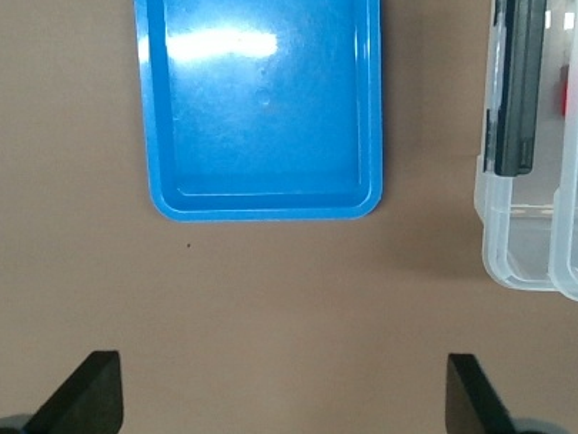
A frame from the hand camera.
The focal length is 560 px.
Tell me the distance from the viewpoint to the blue tray at column 261, row 209. Report lengths in millimetres. No need to be exact.
Looks like 639 millimetres.
Has the spot at column 50, row 10 got more than 1000 millimetres of space between it and the camera? Write 1 for yes and 0 for no.
0
Out of the spot at column 89, row 87 and the spot at column 493, row 216, which one is the farther away?
the spot at column 89, row 87
the depth at the spot at column 327, row 310? Report lengths in millimetres. No need to be exact.
I'd estimate 684 millimetres.
Can you tell how far the spot at column 377, row 256 is from the camera? Report lengths in millimetres. No need to be exact.
661 millimetres.
distance camera the spot at column 114, row 172
Report lengths in millimetres. No need to be exact.
667 millimetres or so.
how far away is the spot at column 151, row 103 from the camera in this shot
Report lengths in millimetres. No need to be exact.
Somewhere near 621 millimetres.
